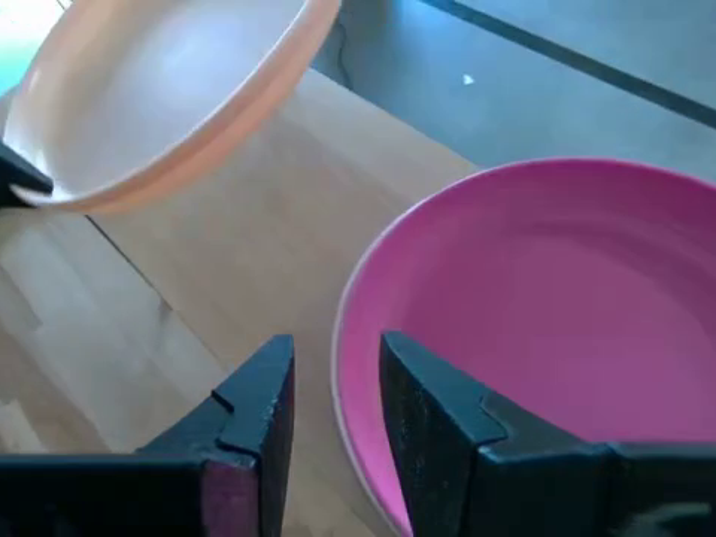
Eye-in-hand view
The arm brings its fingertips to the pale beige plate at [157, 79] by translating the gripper 7.5 cm left, 6.0 cm up and 15.2 cm forward.
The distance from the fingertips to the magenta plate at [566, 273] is 17.3 cm.
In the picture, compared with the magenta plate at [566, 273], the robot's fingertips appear lower.
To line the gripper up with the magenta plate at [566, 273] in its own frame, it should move 12.2 cm right and 2.7 cm down.
